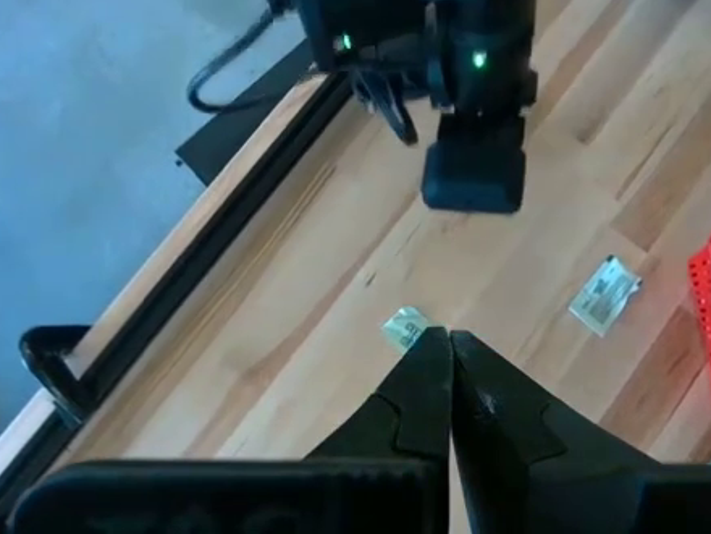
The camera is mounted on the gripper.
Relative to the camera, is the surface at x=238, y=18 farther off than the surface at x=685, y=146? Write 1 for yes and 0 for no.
1
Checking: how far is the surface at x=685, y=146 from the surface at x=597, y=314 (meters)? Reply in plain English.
roughly 0.167 m
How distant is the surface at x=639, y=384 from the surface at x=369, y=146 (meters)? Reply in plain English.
Approximately 0.292 m.
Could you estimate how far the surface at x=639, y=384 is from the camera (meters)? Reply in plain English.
Estimated at 0.395 m.
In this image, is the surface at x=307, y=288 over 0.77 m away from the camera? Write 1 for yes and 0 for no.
0
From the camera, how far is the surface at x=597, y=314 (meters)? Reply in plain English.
0.404 m.
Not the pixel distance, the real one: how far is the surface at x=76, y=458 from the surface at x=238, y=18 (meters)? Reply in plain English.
My estimate is 1.269 m.
